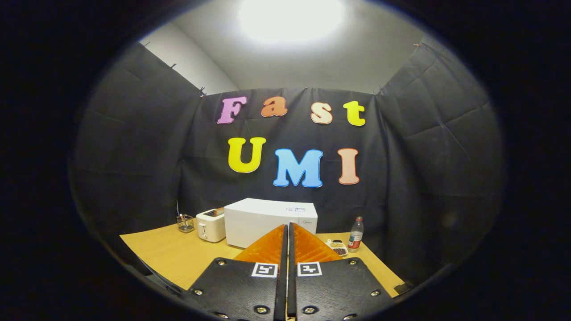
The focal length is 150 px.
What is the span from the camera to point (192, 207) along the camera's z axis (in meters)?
0.980

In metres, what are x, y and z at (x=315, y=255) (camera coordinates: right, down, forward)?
(0.018, 0.072, 0.084)

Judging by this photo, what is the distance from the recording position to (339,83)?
226.8cm

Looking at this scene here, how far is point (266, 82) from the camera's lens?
2.459 meters

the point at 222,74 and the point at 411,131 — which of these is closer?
the point at 411,131

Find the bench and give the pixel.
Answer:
(170,254)

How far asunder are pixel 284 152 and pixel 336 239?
748 millimetres

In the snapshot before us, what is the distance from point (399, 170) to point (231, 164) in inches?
48.42

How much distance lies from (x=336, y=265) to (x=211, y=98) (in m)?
1.646

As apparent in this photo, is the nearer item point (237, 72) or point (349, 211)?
point (349, 211)

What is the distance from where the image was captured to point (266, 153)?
3.483 feet

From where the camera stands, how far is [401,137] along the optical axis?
79.8 cm

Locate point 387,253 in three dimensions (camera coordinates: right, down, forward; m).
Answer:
(0.660, 0.683, 0.645)

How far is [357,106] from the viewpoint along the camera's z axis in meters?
1.115

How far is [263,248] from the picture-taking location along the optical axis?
3.75 inches

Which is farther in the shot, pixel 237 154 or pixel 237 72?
pixel 237 72

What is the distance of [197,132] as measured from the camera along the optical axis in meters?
1.094

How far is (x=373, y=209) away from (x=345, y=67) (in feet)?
8.307
